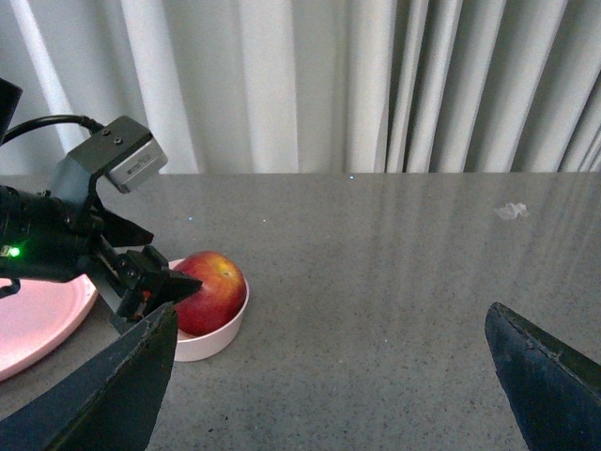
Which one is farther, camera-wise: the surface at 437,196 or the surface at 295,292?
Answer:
the surface at 437,196
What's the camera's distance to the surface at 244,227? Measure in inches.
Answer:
22.3 inches
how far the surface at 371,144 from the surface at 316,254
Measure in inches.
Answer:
10.8 inches
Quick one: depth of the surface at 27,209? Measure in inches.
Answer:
9.4 inches
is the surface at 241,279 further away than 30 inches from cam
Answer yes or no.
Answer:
no
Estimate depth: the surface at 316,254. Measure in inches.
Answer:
20.1 inches
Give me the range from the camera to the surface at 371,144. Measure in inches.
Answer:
26.7 inches
